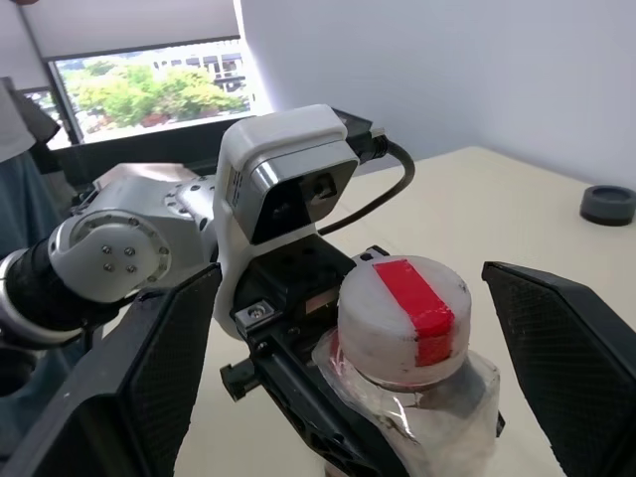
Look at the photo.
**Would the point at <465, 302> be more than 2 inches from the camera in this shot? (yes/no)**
Yes.

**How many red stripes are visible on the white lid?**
One red stripe.

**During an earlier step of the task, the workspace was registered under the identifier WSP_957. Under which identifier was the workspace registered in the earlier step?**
WSP_957.

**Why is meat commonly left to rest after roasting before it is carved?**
Resting allows the meat to retain more of its juices when it is carved.

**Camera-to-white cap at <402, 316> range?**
Around 3.6 inches.

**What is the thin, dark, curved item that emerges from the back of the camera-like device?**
A black cable.

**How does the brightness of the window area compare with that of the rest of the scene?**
The window area is noticeably brighter than most of the rest of the scene.

